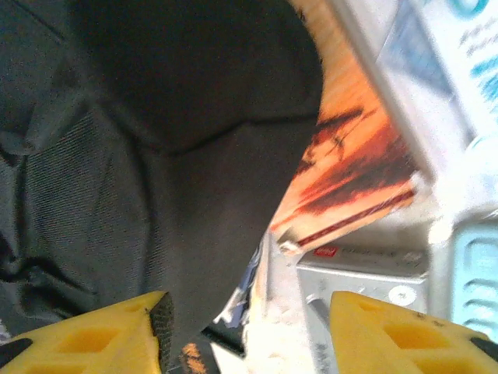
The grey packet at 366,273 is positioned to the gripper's right.
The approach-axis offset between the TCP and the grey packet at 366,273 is 3.6 in.
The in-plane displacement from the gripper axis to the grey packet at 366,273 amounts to 3.1 in right and 2.6 in down.
